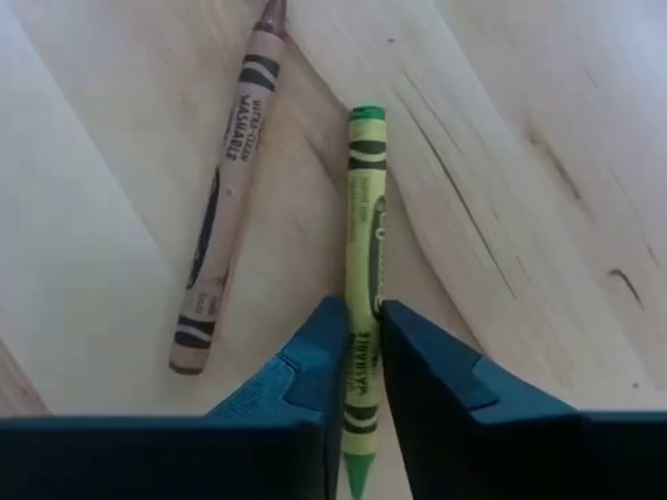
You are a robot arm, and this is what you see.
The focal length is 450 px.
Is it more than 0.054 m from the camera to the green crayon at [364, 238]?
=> Yes.
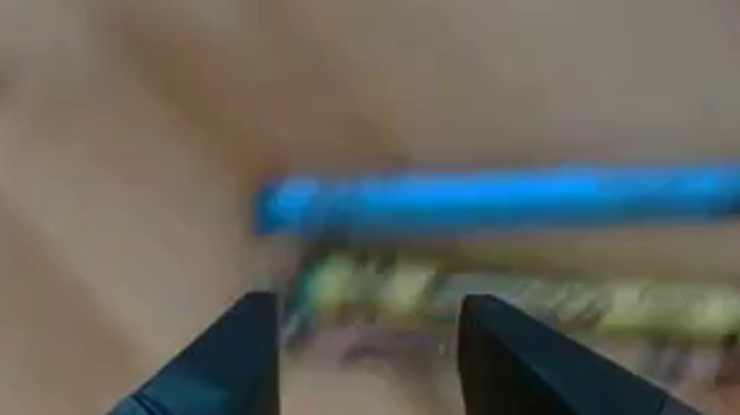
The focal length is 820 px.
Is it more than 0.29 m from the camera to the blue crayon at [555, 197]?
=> No.
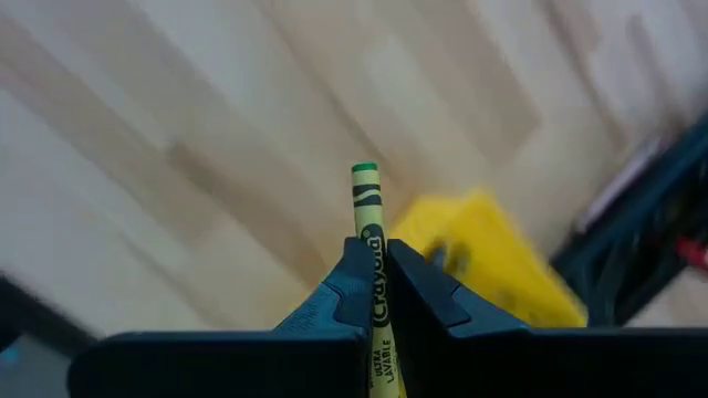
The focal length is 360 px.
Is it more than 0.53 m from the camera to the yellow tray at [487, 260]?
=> No.
